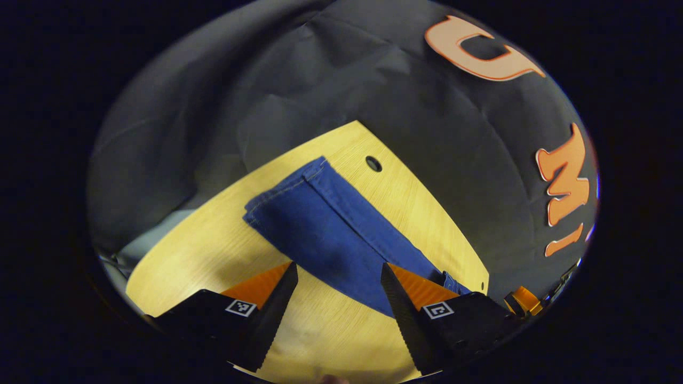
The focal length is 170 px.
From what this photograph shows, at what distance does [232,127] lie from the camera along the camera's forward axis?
1.686 ft

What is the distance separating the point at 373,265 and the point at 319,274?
11.3 centimetres

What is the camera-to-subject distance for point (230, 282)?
159mm

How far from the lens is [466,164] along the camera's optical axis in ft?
1.455

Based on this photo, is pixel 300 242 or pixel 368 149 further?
pixel 368 149

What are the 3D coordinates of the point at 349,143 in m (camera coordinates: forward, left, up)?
(0.480, -0.024, 0.174)

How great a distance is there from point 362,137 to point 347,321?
1.880ft

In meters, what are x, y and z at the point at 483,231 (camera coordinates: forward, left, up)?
(0.546, -0.625, -0.178)

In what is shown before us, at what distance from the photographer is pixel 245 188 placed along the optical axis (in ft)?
0.801

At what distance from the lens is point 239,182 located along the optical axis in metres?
0.243

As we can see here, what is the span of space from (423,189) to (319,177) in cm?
44.2

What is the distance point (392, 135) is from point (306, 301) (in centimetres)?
58.5

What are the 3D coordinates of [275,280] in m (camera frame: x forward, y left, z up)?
(0.108, 0.050, -0.073)

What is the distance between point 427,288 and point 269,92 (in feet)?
2.255

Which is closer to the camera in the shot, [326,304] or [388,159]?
[326,304]

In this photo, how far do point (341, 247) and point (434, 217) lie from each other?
41.3 centimetres

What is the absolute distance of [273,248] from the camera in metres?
0.219

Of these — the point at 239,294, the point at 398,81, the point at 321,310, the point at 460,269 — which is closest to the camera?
the point at 239,294

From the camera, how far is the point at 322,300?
0.686 ft

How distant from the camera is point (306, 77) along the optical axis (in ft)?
1.449

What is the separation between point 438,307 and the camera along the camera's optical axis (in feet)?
0.202

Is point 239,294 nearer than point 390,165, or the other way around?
point 239,294

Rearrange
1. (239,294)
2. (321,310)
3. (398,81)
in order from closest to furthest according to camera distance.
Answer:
(239,294) → (321,310) → (398,81)
